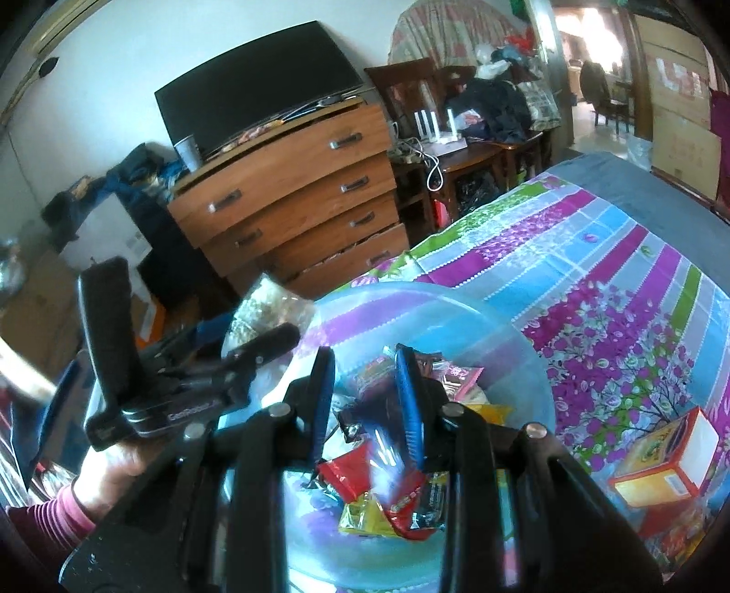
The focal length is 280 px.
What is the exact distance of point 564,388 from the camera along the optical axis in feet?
0.96

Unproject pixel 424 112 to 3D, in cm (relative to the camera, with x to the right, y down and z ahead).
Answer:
(32.9, -89.6, 118.8)

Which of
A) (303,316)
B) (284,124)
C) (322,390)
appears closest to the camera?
(322,390)

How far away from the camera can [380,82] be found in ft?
3.75

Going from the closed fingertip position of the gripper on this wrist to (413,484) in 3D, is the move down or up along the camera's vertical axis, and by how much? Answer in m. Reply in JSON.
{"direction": "down", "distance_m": 0.157}

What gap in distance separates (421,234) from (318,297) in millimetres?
664

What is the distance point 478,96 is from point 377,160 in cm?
89.2

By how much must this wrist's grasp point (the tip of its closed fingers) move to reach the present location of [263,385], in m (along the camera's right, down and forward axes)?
(-0.076, 0.037, 0.069)

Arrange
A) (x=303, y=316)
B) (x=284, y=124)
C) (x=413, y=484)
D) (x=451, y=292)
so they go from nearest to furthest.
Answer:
(x=303, y=316) < (x=413, y=484) < (x=451, y=292) < (x=284, y=124)

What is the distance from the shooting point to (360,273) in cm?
127.9

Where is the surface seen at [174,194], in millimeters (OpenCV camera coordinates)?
(-654, -336, 787)

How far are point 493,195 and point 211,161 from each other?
1262mm

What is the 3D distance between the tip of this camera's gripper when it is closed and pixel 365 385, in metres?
0.23

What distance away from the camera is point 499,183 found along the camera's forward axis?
1259mm

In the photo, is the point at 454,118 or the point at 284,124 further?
the point at 454,118

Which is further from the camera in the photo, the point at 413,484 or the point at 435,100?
the point at 435,100

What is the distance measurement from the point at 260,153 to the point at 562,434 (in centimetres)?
96.4

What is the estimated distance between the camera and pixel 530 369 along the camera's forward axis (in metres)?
0.23

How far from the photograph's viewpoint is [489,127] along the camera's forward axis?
3.838ft

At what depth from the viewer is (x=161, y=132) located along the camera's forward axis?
880 millimetres

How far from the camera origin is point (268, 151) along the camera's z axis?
75.6 cm

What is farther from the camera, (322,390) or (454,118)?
(454,118)

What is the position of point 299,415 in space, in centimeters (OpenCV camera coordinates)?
(-1.9, 3.9, 7.9)

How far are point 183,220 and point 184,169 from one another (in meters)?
0.35

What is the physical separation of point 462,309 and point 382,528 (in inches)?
10.37

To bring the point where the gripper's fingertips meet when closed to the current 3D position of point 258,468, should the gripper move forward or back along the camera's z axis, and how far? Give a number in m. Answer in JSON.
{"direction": "back", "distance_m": 0.072}

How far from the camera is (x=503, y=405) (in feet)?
0.79
